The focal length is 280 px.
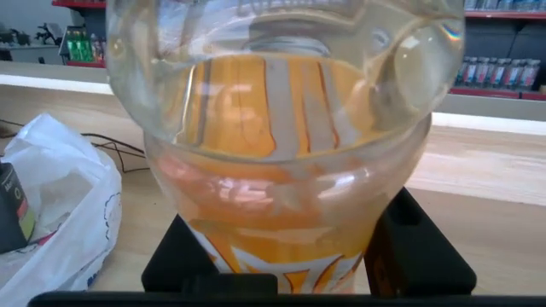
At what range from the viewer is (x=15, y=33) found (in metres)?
2.853

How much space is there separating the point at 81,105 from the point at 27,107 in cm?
16.9

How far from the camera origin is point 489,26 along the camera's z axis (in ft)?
5.290

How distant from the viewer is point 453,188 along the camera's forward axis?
1.682 feet

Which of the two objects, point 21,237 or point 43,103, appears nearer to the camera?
point 21,237

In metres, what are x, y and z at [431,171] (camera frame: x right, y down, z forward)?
(0.295, 0.034, 0.513)

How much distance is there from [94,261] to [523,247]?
1.901 ft

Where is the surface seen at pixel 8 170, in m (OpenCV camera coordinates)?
(-0.342, 0.022, 0.356)

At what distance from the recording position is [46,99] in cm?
65.8

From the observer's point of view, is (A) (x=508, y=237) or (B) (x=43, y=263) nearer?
(B) (x=43, y=263)

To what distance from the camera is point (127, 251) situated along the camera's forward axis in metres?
0.379

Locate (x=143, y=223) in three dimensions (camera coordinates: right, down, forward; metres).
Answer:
(-0.200, 0.110, 0.430)

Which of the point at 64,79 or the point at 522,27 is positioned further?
the point at 522,27

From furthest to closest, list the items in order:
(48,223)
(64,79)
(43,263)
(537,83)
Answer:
(537,83) → (64,79) → (48,223) → (43,263)

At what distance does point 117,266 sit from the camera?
0.352 m

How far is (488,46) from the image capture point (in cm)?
161.1

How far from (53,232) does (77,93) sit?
372mm

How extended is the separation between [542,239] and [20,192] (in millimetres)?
756

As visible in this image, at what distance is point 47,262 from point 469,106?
58.0 cm

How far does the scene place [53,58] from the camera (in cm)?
305.6

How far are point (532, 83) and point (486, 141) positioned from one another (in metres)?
1.482

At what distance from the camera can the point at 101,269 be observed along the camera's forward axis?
344 millimetres

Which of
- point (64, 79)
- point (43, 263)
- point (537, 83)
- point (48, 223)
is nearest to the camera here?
point (43, 263)
